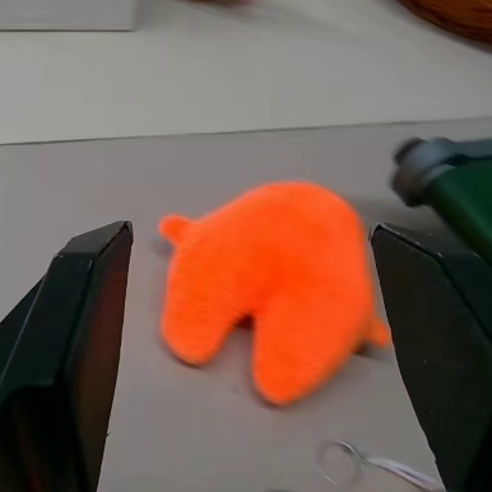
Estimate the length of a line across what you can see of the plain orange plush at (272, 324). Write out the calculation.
Real span: about 9.3 cm
Endpoints: (244, 193), (290, 403)
Span in the image = sqrt((290 - 244)^2 + (403 - 193)^2) = 215 px
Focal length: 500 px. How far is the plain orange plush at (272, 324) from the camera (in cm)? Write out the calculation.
Distance from the camera = focal length * real span / span in the image = 500 * 9.3 / 215 = 21.6 cm
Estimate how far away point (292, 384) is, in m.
0.198
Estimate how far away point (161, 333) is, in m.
0.214
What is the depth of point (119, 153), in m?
0.295
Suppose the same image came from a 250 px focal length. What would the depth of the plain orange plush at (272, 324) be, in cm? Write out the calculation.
Distance from the camera = focal length * real span / span in the image = 250 * 9.3 / 215 = 10.8 cm
